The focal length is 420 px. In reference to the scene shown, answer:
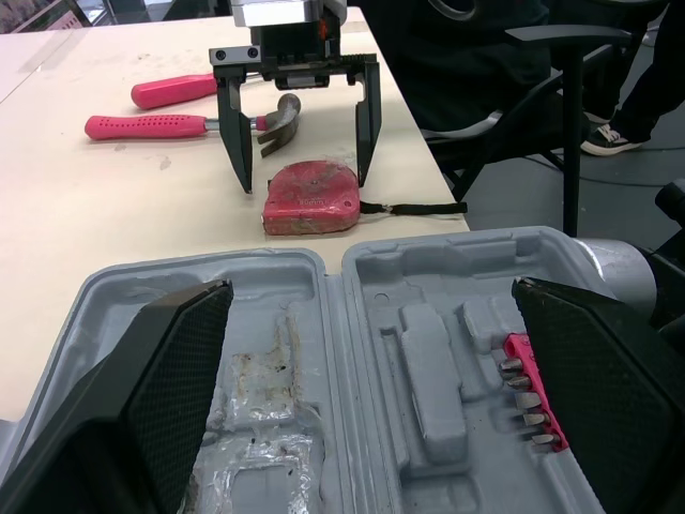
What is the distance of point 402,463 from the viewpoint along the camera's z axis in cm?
15.0

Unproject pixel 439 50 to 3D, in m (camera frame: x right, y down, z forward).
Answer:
(0.187, -0.398, 0.799)

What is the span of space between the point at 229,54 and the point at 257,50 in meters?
0.02

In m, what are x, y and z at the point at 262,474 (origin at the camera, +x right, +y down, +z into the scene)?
(-0.030, 0.082, 0.159)

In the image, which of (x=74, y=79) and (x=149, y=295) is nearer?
(x=149, y=295)

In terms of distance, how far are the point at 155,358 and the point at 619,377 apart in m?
0.07

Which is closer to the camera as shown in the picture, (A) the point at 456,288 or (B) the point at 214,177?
(A) the point at 456,288

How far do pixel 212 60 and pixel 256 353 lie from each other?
0.563 ft

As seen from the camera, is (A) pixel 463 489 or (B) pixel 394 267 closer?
(A) pixel 463 489

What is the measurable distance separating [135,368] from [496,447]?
145mm

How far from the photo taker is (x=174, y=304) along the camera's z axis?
75mm

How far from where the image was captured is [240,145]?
0.26 m

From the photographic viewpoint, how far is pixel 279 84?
26.6 centimetres

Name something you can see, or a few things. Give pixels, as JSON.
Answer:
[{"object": "pink bit strip", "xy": [539, 393]}]

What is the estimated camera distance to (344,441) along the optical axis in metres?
0.15

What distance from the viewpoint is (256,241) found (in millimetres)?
266

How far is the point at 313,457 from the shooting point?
0.16 m

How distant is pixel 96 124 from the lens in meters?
0.36
